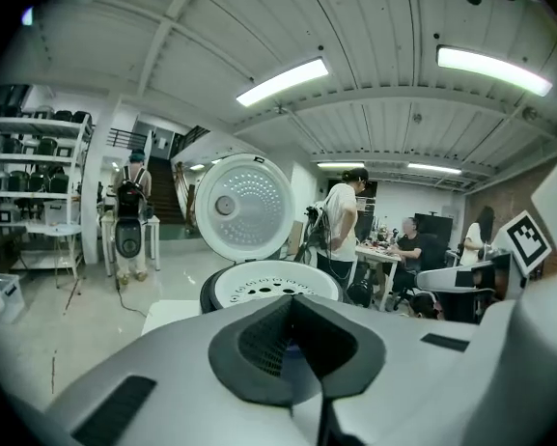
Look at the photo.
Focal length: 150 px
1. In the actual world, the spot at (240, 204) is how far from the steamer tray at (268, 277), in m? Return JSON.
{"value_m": 0.19}
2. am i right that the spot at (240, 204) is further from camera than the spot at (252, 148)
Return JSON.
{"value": false}
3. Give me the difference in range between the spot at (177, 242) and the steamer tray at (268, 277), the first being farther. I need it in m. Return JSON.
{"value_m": 2.40}
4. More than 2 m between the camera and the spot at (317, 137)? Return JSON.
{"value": true}
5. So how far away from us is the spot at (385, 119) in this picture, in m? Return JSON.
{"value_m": 1.75}
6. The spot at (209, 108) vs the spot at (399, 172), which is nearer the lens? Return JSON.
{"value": "spot at (209, 108)"}
